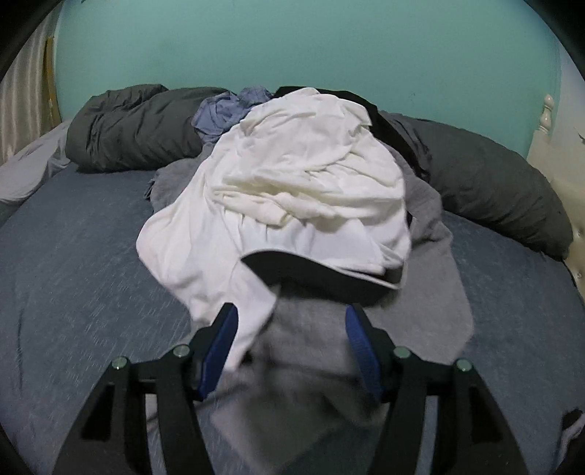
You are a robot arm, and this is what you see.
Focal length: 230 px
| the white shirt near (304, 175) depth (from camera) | 24.8 cm |
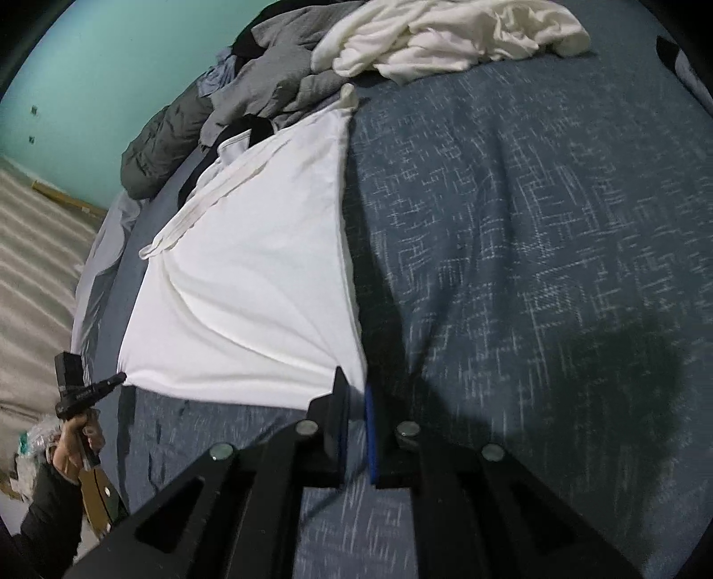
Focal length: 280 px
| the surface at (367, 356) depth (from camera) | 14.9 cm |
